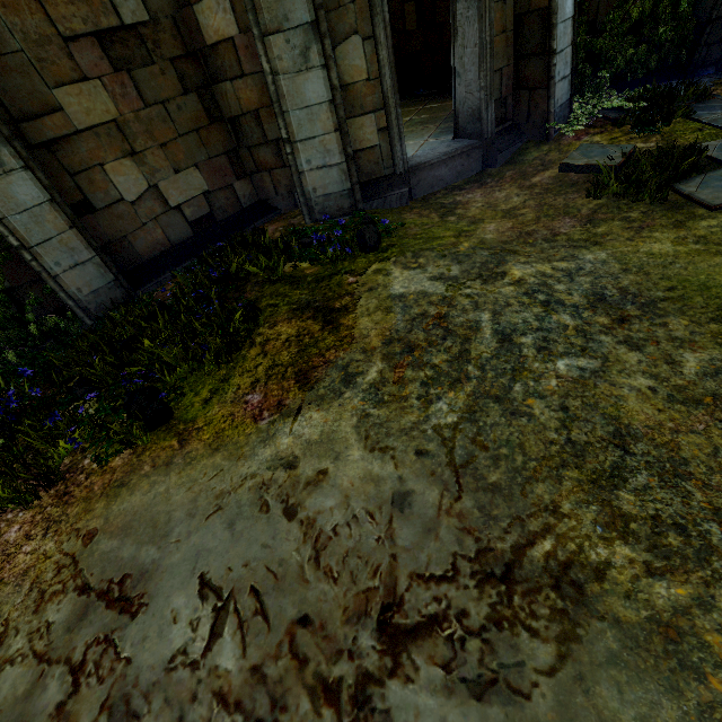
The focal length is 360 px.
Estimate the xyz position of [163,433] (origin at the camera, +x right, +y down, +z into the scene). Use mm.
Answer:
(-1810, 665, 3301)

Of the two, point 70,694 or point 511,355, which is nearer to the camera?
point 70,694

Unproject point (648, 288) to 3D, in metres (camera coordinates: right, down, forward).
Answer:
(2.78, -0.71, 3.50)

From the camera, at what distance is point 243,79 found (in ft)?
18.2

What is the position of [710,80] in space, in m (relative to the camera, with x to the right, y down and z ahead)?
(6.65, -5.34, 6.87)

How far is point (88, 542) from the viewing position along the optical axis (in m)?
2.67

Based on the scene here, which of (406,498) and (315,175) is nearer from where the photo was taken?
(406,498)

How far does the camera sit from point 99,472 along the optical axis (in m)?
3.13

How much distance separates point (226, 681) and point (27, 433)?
330cm

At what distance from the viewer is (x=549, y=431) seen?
2.54 metres

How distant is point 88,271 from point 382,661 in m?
5.61

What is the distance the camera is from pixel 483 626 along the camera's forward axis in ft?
6.03

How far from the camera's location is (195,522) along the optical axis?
8.54 feet

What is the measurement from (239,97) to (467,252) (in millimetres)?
4449

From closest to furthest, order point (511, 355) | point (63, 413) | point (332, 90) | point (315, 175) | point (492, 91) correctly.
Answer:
point (511, 355)
point (63, 413)
point (332, 90)
point (315, 175)
point (492, 91)

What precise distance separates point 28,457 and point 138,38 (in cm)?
552

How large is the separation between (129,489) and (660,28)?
10936 millimetres

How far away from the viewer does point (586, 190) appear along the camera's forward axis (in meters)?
5.34

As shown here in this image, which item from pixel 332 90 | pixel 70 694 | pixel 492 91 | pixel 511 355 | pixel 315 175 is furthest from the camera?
pixel 492 91

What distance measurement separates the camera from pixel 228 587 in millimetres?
2246

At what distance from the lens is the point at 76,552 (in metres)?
2.63

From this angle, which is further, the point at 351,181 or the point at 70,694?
the point at 351,181

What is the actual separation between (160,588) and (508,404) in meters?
2.71
